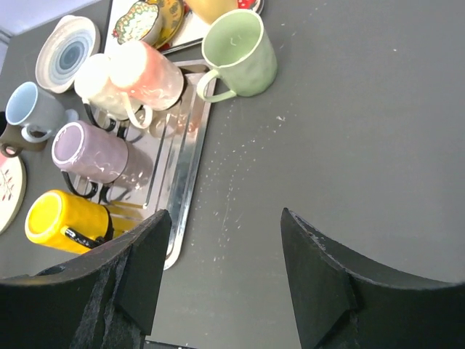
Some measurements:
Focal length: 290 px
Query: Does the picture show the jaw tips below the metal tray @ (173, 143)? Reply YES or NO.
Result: YES
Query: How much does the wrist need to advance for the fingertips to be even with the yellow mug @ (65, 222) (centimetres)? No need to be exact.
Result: Around 13 centimetres
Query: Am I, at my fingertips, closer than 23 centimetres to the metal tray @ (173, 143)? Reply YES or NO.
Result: NO
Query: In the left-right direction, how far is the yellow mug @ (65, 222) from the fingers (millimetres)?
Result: 235 millimetres left
